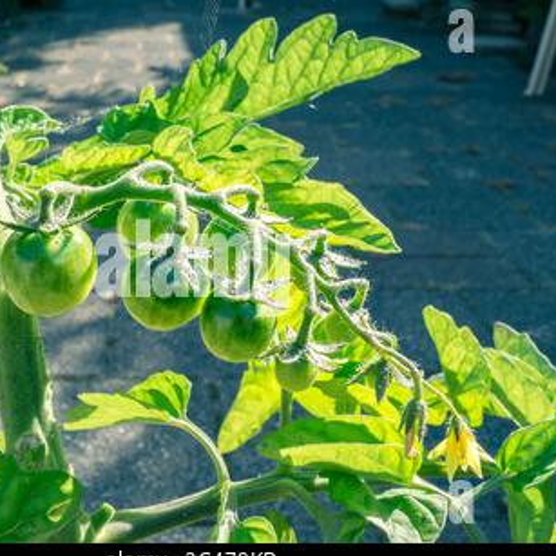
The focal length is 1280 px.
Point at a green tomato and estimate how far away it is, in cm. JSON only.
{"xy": [49, 270], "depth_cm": 31.0}
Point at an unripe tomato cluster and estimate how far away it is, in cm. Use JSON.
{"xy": [151, 306], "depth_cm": 32.6}
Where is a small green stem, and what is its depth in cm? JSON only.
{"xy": [200, 508], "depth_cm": 39.0}
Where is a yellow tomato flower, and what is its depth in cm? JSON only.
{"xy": [459, 451], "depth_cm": 36.3}
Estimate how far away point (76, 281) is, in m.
0.316
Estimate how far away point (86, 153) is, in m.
0.344
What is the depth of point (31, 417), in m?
0.358
